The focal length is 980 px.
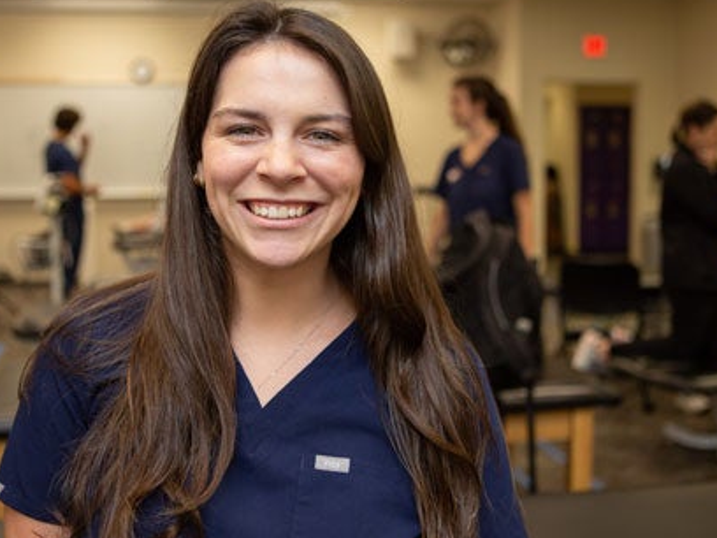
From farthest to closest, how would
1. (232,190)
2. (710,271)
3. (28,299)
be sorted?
(28,299), (710,271), (232,190)

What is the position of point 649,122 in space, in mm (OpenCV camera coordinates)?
(2938, -1484, 9924)

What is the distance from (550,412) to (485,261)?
0.57m

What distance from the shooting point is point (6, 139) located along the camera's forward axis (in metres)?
9.49

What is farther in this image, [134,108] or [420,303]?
[134,108]

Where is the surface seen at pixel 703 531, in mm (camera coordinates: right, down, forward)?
(589, 448, 1698)

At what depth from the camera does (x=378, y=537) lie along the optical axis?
1088 millimetres

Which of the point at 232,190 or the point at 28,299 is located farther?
the point at 28,299

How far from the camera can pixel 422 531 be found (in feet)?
3.65

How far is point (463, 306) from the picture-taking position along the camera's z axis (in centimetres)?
273

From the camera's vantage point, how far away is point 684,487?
190 centimetres

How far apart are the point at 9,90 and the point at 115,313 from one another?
9.08m

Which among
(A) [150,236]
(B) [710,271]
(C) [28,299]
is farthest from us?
(C) [28,299]

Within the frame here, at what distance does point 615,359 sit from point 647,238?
593cm

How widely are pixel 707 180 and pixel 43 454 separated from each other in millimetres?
3663

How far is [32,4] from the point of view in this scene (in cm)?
927

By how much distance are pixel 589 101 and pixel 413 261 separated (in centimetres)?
1215

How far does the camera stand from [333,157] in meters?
1.09

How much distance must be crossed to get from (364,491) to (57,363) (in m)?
0.37

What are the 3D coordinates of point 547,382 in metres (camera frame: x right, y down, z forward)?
(0.62, 0.37, 3.24)

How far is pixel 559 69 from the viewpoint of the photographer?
9621 mm

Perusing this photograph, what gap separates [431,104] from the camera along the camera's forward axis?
1028 cm

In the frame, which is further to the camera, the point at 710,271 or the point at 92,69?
the point at 92,69
